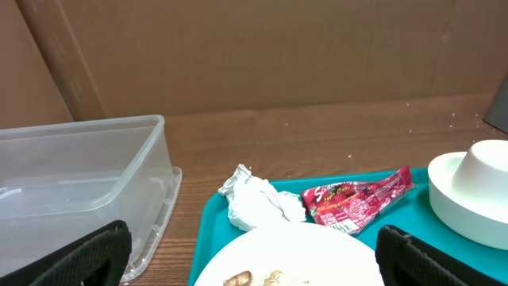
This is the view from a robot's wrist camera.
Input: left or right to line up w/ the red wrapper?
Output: Right.
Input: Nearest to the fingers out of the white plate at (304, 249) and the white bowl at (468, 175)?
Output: The white plate.
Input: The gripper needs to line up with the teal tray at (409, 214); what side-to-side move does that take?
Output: Right 18.2 cm.
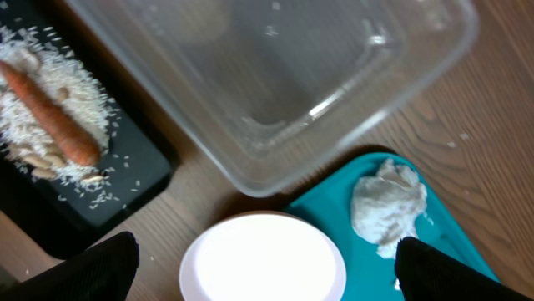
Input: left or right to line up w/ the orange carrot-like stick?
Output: Left.
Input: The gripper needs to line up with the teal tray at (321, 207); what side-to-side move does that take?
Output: Right 6.2 cm.
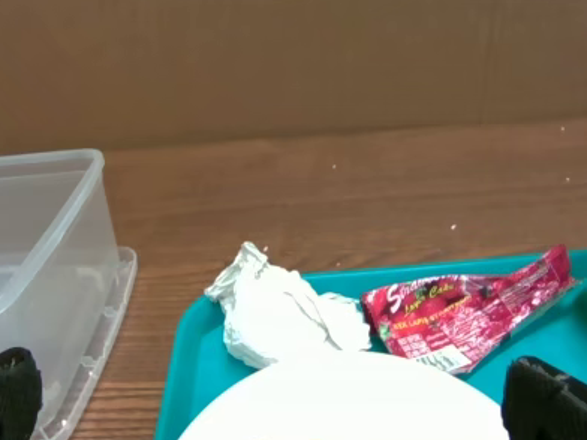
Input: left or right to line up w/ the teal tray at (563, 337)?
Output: Right.
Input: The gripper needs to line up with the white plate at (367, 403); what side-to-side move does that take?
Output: Right 5.0 cm.
